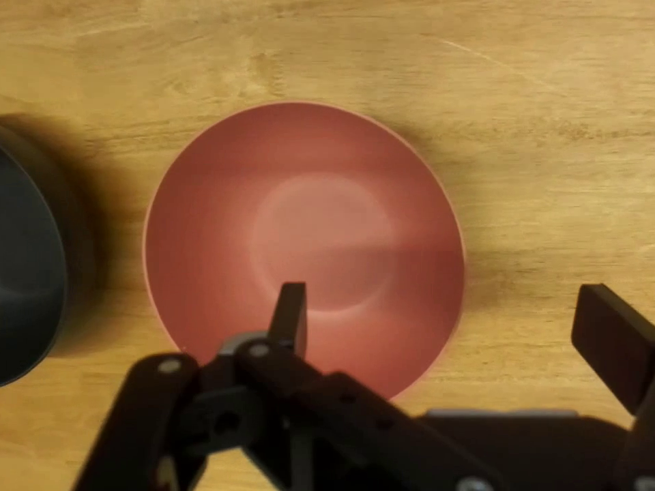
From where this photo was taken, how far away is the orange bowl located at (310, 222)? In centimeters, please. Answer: 31.6
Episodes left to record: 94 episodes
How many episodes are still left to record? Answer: 94 episodes
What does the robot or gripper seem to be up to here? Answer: The open gripper seems to be positioned to handle one of the bowls on the table.
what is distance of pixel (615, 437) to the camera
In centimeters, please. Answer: 8.7
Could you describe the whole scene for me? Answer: A reddish-pink bowl sits empty on a light wooden surface, with part of a dark bowl visible at the left edge. A black gripper with its jaws apart reaches in from the bottom of the view.
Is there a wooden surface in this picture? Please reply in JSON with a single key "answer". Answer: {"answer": "yes"}
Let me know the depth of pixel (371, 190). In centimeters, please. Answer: 30.3
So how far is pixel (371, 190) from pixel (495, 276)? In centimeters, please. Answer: 9.2
